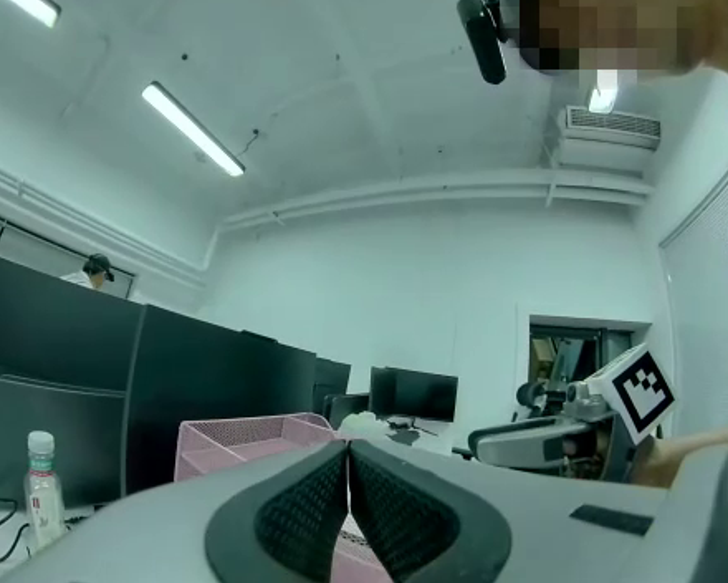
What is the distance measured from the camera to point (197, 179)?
2823 mm

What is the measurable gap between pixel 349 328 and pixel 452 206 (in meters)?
1.654

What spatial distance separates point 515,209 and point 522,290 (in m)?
0.856

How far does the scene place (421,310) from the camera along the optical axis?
7.349ft

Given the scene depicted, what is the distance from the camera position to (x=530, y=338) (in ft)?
6.111

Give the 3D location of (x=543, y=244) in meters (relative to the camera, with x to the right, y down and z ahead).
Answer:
(1.644, -0.461, 2.059)

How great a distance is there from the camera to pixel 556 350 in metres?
2.124

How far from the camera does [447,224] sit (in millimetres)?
2477

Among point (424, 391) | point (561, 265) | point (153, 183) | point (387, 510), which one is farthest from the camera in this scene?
point (153, 183)

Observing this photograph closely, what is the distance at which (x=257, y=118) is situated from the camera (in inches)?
85.52

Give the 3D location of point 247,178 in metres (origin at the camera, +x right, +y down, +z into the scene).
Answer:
(-1.478, -1.508, 2.934)

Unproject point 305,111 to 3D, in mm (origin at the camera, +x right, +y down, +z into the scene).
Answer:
(-530, -1753, 2135)

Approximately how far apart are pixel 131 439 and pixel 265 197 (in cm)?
360.8

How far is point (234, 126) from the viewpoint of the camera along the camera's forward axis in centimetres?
223.3

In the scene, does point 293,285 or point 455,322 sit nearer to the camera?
point 455,322

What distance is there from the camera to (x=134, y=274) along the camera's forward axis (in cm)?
239.5

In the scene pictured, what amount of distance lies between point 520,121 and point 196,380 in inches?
114.31

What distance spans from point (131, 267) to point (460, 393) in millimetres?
3740

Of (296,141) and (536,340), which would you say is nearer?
(536,340)

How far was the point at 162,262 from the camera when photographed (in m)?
2.512

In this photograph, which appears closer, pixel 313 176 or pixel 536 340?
pixel 536 340

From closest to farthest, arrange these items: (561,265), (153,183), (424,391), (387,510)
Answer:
(387,510)
(424,391)
(561,265)
(153,183)

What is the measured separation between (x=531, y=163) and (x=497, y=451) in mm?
3101
